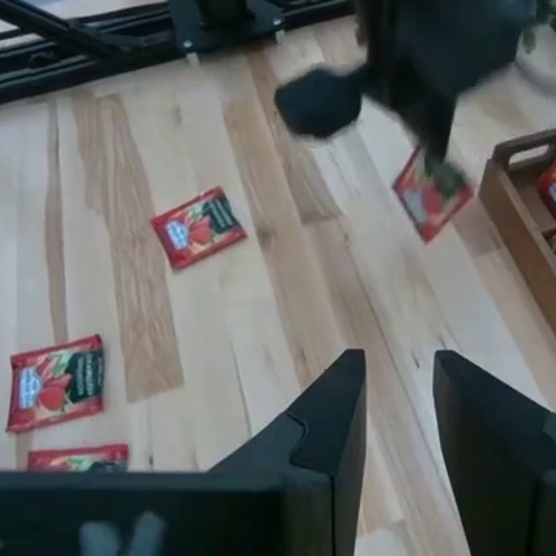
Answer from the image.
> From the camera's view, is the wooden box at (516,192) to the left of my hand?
no
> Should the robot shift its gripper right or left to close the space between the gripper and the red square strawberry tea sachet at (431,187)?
right
